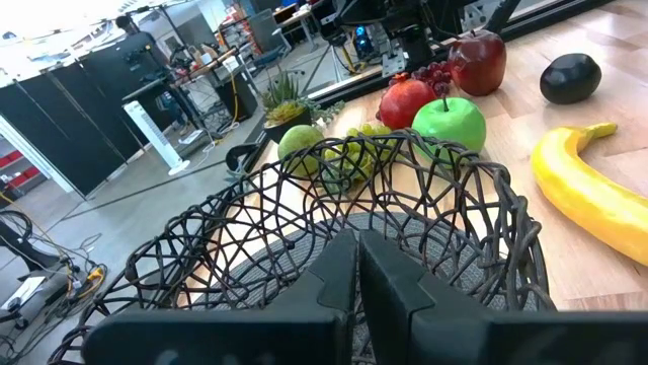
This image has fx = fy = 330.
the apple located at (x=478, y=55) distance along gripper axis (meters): 0.319
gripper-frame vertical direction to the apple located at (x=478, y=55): up
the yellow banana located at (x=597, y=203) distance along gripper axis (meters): 0.098
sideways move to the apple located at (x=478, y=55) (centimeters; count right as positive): 16.8
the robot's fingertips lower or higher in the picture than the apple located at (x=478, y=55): lower
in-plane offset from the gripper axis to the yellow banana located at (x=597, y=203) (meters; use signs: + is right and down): [0.165, 0.027]
